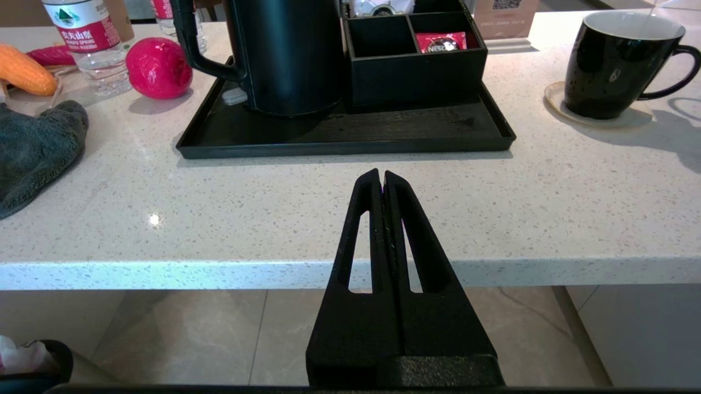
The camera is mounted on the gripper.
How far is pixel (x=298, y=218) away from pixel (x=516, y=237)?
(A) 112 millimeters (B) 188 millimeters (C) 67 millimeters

B

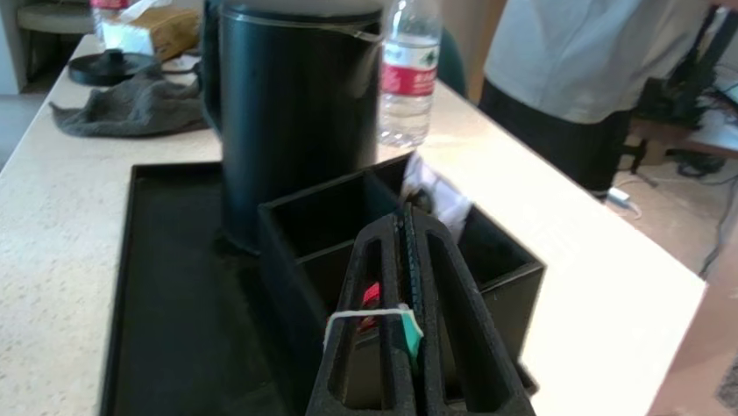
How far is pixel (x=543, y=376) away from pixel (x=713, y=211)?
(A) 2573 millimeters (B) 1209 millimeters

A

